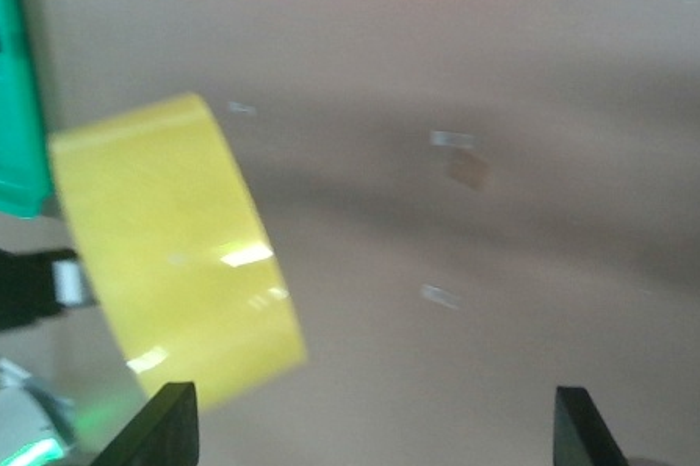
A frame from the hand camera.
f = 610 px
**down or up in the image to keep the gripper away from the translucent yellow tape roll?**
Down

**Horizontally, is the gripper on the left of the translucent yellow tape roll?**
No

